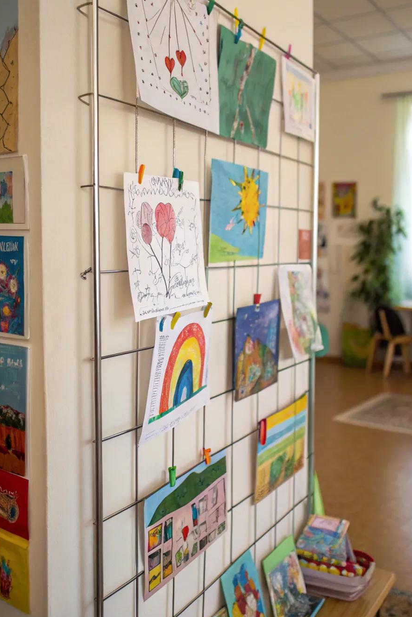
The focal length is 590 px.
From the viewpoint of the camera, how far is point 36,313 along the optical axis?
942 millimetres

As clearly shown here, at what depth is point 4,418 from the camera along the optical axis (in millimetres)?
1020

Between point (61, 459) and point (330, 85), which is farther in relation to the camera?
point (330, 85)

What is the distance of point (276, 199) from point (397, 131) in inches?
185

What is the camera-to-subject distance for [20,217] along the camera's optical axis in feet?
3.11

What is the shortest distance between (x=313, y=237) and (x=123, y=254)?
95 centimetres

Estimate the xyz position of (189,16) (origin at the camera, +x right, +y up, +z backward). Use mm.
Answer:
(-32, 582, -1151)

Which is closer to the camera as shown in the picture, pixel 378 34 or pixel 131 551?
pixel 131 551

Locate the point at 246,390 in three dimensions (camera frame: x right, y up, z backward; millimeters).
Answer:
(101, -205, -1465)

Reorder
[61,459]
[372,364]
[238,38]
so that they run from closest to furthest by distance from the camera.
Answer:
1. [61,459]
2. [238,38]
3. [372,364]

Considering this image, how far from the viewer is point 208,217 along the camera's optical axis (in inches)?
50.7

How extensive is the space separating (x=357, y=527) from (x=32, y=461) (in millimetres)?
2049

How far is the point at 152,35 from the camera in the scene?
3.43 ft

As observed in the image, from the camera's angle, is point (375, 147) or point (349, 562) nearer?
point (349, 562)

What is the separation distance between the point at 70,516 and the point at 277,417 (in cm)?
77

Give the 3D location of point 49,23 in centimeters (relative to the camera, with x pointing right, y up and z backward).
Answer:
(-24, 44, -89)

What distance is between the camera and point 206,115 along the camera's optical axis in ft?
3.97

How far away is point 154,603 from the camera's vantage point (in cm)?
119

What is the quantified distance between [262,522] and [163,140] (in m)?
1.05

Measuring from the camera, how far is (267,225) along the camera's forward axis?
1.56m

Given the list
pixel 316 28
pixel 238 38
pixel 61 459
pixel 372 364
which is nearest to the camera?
pixel 61 459

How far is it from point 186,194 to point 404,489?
248 centimetres

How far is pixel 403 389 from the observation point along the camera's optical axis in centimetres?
509
